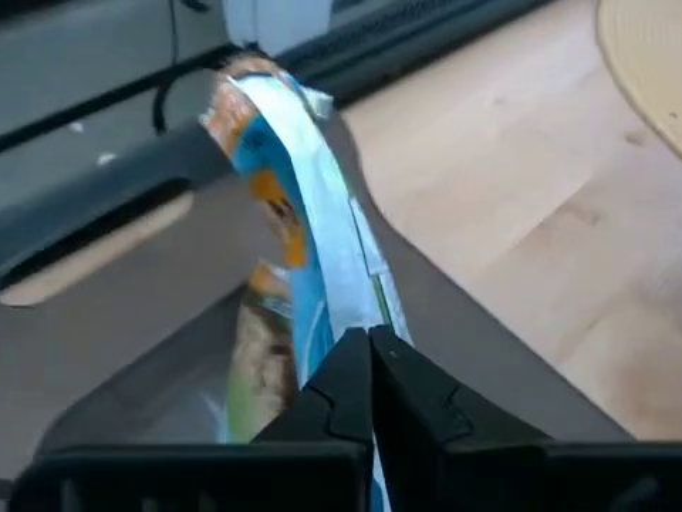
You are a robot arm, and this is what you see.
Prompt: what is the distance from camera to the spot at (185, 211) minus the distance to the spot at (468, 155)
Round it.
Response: -0.04 m

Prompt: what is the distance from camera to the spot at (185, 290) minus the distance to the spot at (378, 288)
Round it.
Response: 0.06 m

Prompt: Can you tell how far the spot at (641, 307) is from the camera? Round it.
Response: 0.20 m

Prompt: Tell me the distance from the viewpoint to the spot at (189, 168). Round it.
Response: 0.20 m

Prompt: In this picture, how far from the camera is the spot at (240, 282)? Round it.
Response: 0.18 m

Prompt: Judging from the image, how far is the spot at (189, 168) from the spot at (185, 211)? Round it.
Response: 0.02 m

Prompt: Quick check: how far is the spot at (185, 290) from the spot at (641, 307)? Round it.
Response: 0.19 m

